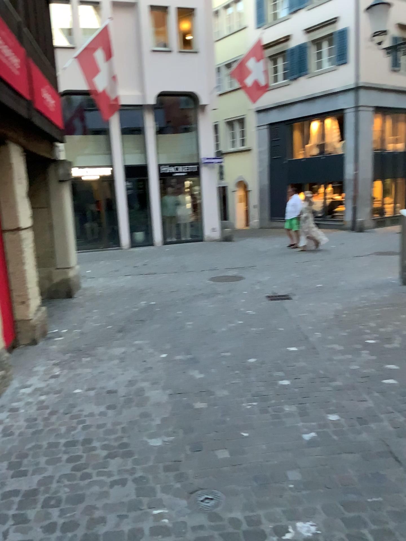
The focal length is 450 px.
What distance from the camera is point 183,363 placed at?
4.11 m

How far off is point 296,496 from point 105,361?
2478 mm

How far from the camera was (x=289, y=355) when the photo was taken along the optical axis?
4.25m

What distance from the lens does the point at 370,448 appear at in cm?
261

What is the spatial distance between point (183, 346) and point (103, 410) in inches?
58.6

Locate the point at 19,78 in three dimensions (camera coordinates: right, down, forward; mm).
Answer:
(-1731, -1763, 4242)

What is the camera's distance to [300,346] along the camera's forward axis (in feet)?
14.7

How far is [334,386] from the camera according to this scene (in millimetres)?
3494

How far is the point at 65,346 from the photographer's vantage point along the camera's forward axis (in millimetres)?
4742

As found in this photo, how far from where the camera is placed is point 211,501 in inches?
86.3

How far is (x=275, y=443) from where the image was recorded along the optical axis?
106 inches

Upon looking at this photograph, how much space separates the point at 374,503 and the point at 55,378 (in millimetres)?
2723

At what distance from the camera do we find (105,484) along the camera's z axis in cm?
233

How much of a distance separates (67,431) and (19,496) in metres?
0.69

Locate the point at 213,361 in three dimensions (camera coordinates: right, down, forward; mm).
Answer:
(106, 895, 4145)

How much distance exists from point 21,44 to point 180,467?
13.5ft

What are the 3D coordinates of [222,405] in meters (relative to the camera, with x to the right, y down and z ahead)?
(0.14, 1.01, 3.22)
